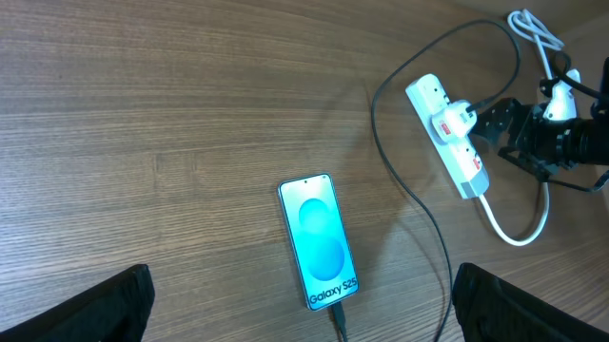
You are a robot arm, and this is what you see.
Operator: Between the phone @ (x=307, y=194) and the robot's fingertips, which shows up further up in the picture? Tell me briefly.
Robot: The phone @ (x=307, y=194) is further up in the picture.
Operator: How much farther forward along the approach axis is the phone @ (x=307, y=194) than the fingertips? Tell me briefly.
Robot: Still 24.1 centimeters.
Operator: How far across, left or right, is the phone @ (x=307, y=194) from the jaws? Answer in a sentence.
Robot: It's 0.3 centimeters right.
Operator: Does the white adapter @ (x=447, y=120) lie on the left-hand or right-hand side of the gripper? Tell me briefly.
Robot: Right, that's it.
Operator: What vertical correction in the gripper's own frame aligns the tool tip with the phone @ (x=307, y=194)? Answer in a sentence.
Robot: You'd move 11.0 centimeters down.
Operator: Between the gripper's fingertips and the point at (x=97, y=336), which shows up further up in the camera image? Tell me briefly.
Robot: In the camera image, the gripper's fingertips appear further up.
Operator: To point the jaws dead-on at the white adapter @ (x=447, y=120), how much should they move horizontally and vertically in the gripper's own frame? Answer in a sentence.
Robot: Shift 20.4 centimeters right and 5.4 centimeters down.
